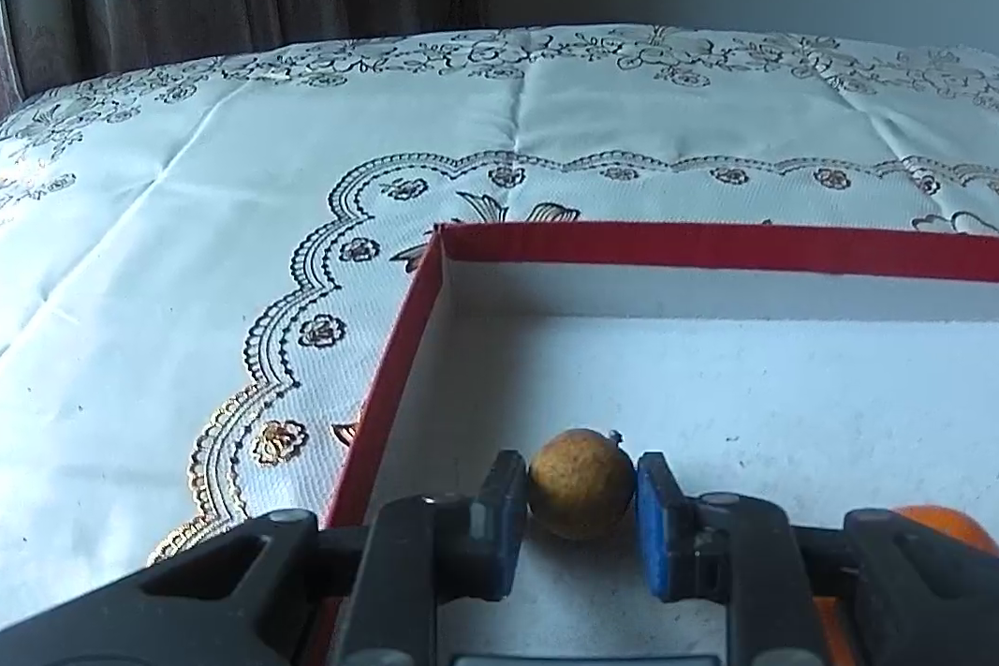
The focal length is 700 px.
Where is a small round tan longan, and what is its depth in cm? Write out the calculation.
Location: (580, 491)
Endpoints: (579, 540), (584, 429)
Size in pixels = √((584 − 579)² + (540 − 429)²) = 111 px
Actual size ≈ 2.4 cm
Depth = focal length × actual size / size in pixels = 700 × 2.4 / 111 = 15.1 cm
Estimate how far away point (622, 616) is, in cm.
14.9
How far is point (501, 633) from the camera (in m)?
0.145
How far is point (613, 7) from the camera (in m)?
1.123
